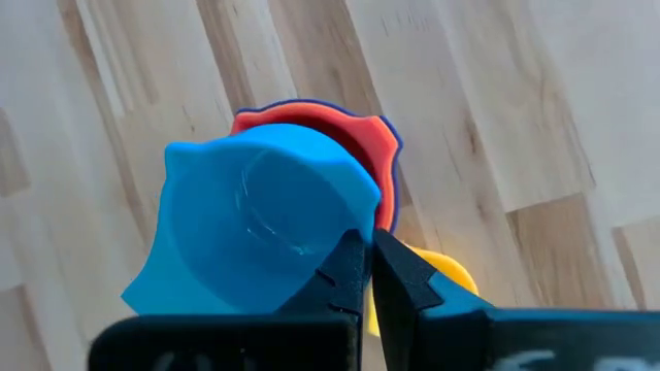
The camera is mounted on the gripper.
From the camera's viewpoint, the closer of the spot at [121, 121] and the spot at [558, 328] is the spot at [558, 328].
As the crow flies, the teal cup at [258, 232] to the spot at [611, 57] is 7 inches.
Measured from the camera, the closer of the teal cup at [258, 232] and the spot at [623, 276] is the teal cup at [258, 232].
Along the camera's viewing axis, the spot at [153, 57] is 9 inches out.
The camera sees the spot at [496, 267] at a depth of 7 inches.
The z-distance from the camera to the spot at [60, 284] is 10 inches.
